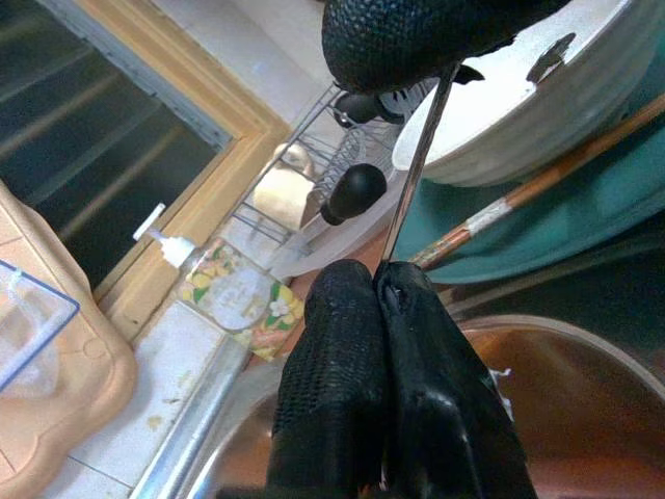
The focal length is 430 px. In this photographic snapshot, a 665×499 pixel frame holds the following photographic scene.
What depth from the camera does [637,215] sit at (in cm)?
15.3

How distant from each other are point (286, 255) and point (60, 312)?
0.259 meters

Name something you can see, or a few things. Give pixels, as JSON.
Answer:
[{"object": "thin metal utensil handle", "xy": [416, 167]}]

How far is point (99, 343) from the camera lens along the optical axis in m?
0.435

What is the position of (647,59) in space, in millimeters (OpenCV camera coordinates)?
(142, -88, 190)

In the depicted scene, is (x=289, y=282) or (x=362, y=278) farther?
(x=289, y=282)

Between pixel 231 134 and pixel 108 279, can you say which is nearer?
pixel 108 279

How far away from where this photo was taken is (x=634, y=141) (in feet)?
0.654

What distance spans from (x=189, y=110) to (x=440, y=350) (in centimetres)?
76.1

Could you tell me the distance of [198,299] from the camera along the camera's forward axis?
411 millimetres

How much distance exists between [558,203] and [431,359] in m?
0.182

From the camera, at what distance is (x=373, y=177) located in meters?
0.409

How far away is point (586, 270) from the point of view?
0.599ft

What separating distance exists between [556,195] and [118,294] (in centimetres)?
49.4

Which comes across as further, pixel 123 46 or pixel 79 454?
pixel 123 46

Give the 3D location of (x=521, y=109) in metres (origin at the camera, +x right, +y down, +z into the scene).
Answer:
(0.081, -0.062, 0.182)

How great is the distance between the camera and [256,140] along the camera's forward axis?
724 mm

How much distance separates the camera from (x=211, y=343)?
1.699 ft
